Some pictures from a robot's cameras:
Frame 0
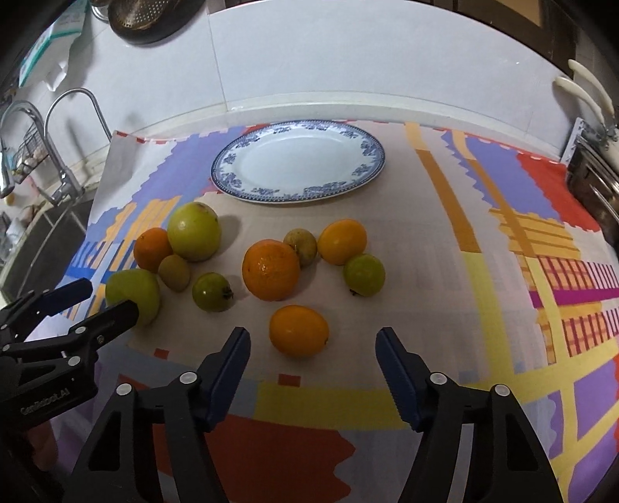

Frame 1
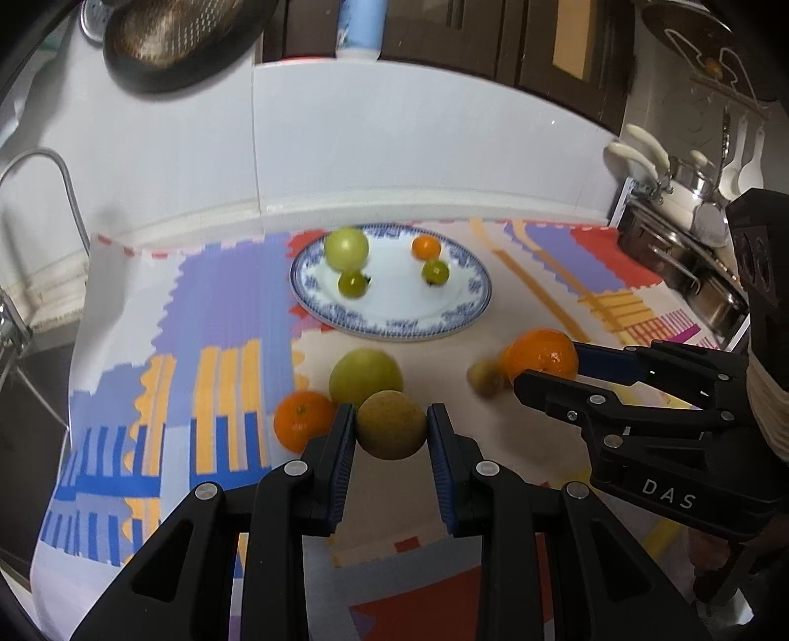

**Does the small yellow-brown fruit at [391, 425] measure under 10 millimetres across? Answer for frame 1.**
No.

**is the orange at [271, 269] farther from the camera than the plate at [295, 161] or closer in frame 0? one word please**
Closer.

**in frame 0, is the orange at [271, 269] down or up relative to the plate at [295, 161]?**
Down.

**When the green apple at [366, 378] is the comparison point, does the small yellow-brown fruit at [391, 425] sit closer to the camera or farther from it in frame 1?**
Closer.

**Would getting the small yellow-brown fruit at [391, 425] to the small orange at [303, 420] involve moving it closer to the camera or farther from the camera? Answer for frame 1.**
Farther.

